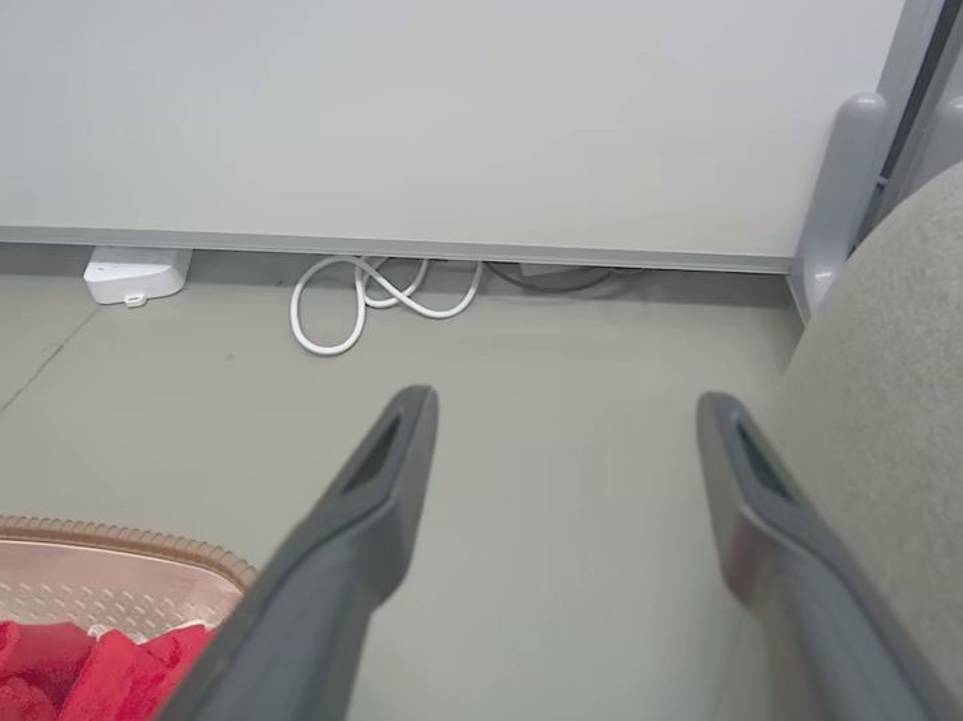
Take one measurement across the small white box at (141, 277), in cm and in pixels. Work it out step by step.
Physical span ~ 10.2 cm
Opposite edges: (83, 275), (185, 279)
Apparent span = sqrt((185 - 83)**2 + (279 - 275)**2) = 102 px
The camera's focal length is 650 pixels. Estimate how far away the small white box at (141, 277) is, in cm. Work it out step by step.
Distance = focal length * physical span / apparent span = 650 * 10.2 / 102 = 65.0 cm
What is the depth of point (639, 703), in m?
0.43
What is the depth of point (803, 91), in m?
0.52
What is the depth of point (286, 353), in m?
0.65
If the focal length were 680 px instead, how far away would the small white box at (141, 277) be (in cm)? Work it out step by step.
Distance = focal length * physical span / apparent span = 680 * 10.2 / 102 = 68.0 cm
